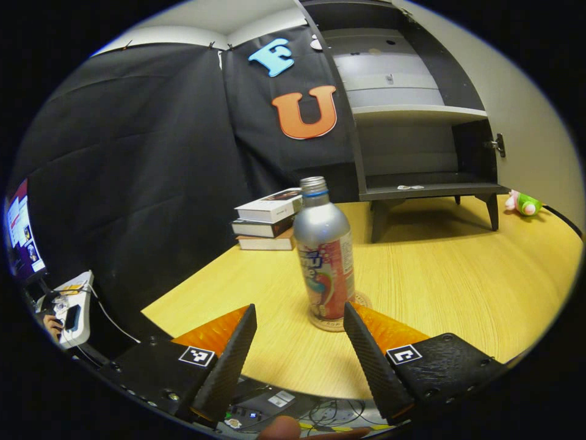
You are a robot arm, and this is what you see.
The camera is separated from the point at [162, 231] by 70 cm.
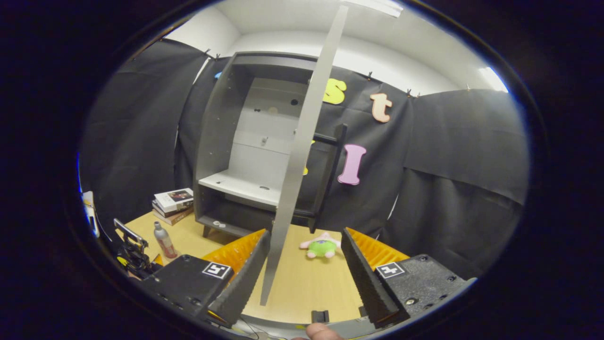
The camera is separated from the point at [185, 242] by 49 cm.
